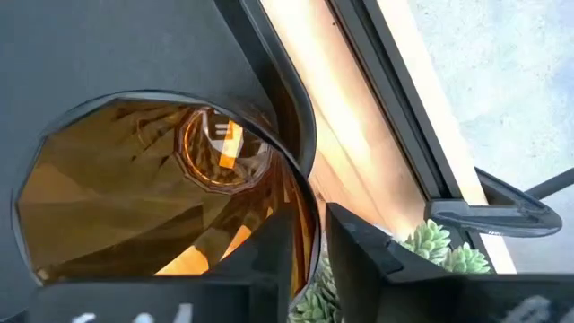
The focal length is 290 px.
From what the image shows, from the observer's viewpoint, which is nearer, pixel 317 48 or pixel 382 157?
pixel 317 48

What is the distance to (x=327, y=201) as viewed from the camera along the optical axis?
0.696ft

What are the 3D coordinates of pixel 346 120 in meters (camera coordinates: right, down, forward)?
(0.041, -0.029, 0.195)

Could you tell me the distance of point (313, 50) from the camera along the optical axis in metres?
0.180

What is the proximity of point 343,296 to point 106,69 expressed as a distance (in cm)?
18.9

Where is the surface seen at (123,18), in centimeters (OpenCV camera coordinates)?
(-9.7, -8.7, 17.2)

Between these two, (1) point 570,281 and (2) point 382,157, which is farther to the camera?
(2) point 382,157

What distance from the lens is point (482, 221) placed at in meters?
0.182

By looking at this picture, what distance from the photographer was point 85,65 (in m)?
0.179

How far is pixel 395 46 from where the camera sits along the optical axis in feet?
0.548

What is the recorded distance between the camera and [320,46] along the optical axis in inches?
7.09

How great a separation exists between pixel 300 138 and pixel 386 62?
0.229 feet

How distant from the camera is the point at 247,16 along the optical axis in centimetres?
17.5

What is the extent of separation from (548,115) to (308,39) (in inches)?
34.22

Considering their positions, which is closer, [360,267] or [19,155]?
[360,267]

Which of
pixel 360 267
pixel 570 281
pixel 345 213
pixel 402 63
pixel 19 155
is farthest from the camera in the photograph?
pixel 19 155

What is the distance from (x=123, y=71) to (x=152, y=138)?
0.046 m

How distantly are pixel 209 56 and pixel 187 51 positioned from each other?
1.3cm

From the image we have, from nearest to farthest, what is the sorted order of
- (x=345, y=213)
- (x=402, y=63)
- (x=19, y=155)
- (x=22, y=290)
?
(x=345, y=213) < (x=402, y=63) < (x=19, y=155) < (x=22, y=290)

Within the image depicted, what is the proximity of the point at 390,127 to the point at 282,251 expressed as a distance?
15.4 cm

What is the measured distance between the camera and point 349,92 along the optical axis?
189mm

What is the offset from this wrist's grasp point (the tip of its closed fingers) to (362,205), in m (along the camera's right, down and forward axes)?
(0.047, 0.013, 0.107)

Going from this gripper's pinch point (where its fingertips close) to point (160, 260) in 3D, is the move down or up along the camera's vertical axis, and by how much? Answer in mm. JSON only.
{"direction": "down", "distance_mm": 52}

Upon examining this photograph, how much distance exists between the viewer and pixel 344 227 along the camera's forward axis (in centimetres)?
8.1

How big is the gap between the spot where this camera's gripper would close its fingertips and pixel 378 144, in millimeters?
112

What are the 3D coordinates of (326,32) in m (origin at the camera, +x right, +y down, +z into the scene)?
(0.025, -0.080, 0.178)

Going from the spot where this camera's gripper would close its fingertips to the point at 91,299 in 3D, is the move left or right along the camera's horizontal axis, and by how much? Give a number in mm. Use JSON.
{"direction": "left", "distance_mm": 33}
